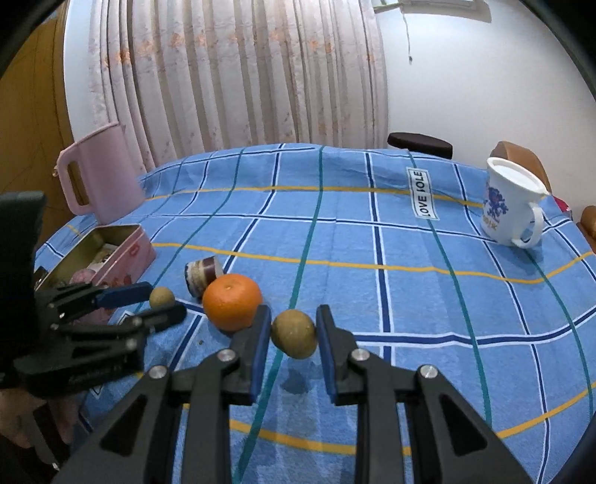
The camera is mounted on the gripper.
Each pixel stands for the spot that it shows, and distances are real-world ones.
Prompt: how far point (439, 325) from point (294, 111)
Answer in a sentence.
Response: The vector from point (439, 325) to point (294, 111) has a length of 1514 millimeters.

Prompt: What depth does the camera see point (395, 325) at? Answer in a sentence.
Response: Point (395, 325) has a depth from the camera of 152 millimeters.

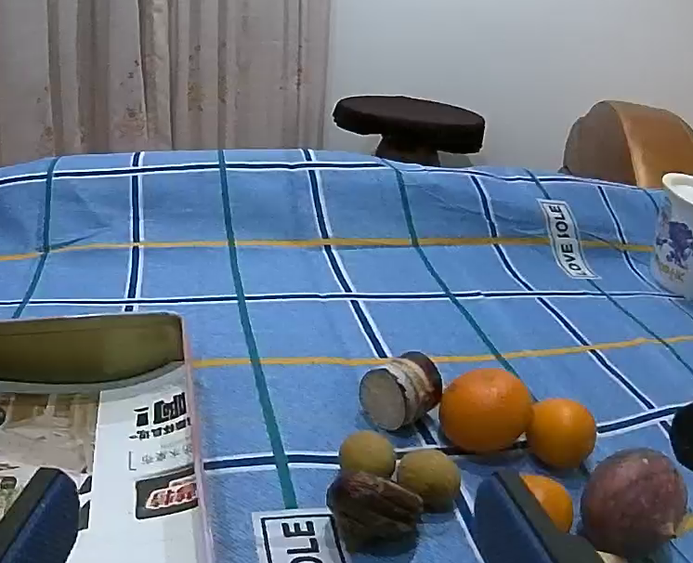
Prompt: how far point (522, 124) from point (674, 226)
Answer in a sentence.
Response: The vector from point (522, 124) to point (674, 226) has a length of 2241 millimeters.

Prompt: What depth does the camera see point (47, 184) at? Answer in a sentence.
Response: Point (47, 184) has a depth from the camera of 449 millimeters.

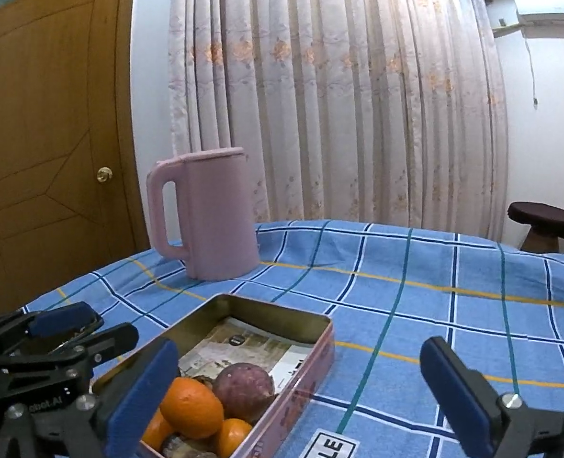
Prompt: how far point (205, 34) from point (456, 339)
Answer in a sentence.
Response: The vector from point (205, 34) to point (456, 339) has a length of 1171 millimeters.

Prompt: What depth does the camera see point (543, 310) at? Answer in a sentence.
Response: Point (543, 310) has a depth from the camera of 265 millimeters.

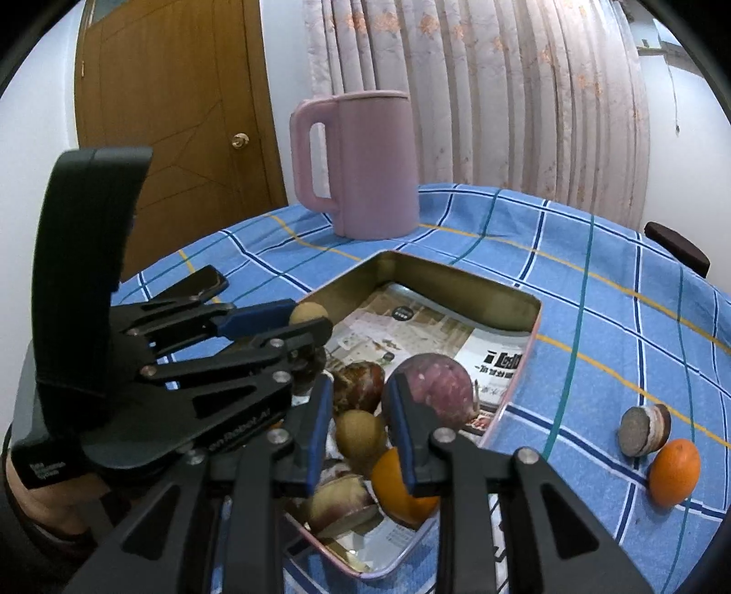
Prompt: how far point (475, 113) from point (411, 201)
Answer in a sentence.
Response: The vector from point (475, 113) to point (411, 201) has a length of 938 millimeters.

Prompt: What depth does the camera see point (442, 405) at? Answer in a sentence.
Response: Point (442, 405) has a depth from the camera of 122 millimeters.

